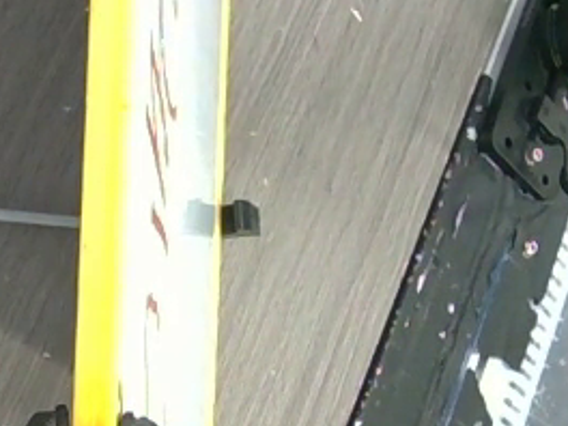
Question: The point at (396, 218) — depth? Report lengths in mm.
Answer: 525 mm

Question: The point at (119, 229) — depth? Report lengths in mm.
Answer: 130 mm

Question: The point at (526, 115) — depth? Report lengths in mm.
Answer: 593 mm

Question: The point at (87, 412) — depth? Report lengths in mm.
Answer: 124 mm

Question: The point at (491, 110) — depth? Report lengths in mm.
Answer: 577 mm

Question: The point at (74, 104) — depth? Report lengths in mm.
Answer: 394 mm

